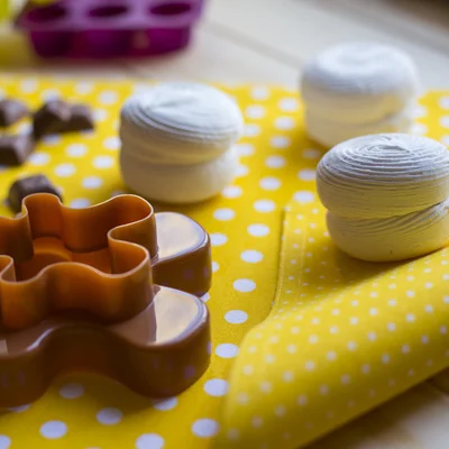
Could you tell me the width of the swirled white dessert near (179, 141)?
5.7 centimetres
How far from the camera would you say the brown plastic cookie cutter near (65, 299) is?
47.6 centimetres
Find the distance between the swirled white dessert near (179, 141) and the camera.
53.9 centimetres
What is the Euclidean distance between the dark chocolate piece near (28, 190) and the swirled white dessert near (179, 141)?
7.0 centimetres
